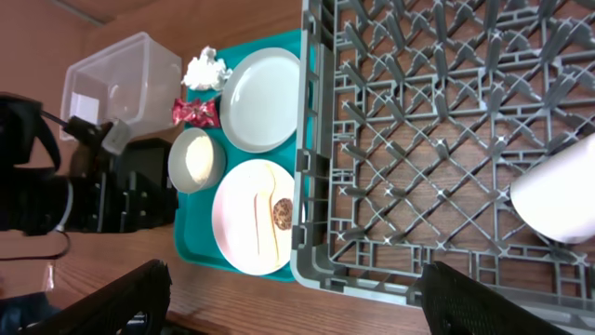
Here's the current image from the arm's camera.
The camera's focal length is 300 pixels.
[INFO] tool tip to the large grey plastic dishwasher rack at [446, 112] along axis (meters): 0.300
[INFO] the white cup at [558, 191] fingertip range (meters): 0.280
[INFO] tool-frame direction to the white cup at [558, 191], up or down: down
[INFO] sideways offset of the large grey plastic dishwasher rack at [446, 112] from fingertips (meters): right: 0.188
